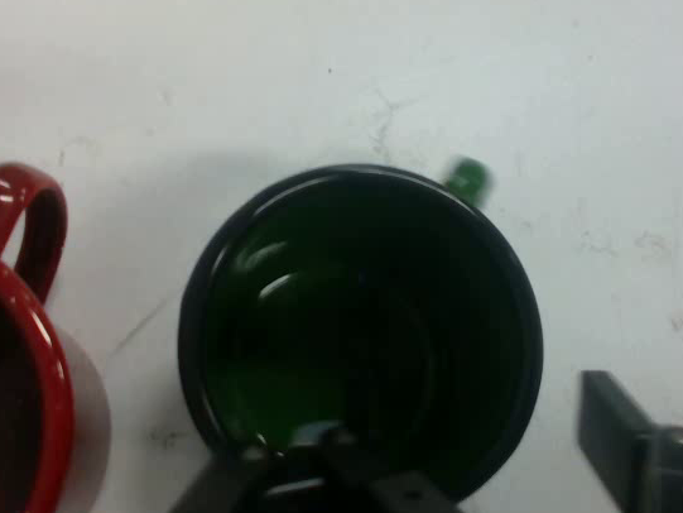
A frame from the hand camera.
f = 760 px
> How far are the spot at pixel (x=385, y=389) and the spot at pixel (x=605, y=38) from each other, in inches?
6.6 in
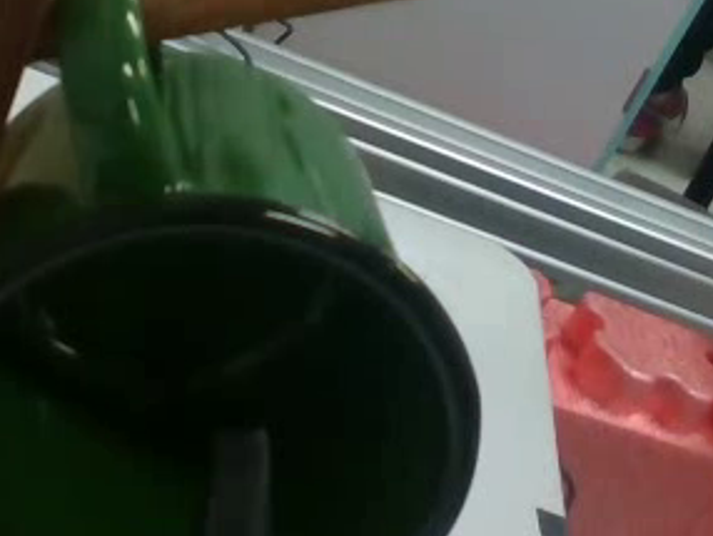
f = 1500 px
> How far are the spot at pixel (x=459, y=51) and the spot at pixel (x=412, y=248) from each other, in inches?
18.1 in
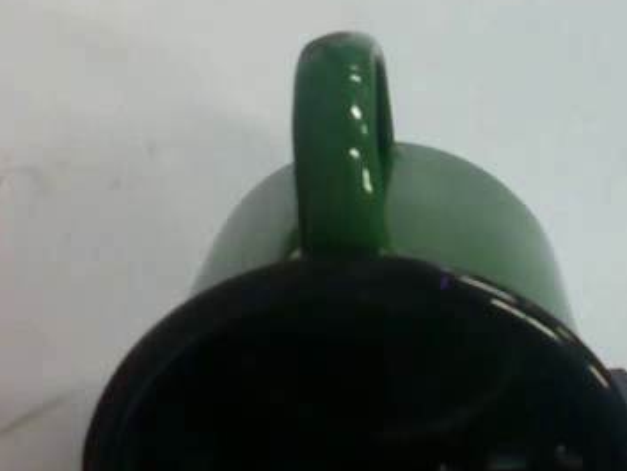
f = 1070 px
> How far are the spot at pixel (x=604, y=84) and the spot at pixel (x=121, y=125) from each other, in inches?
6.0 in
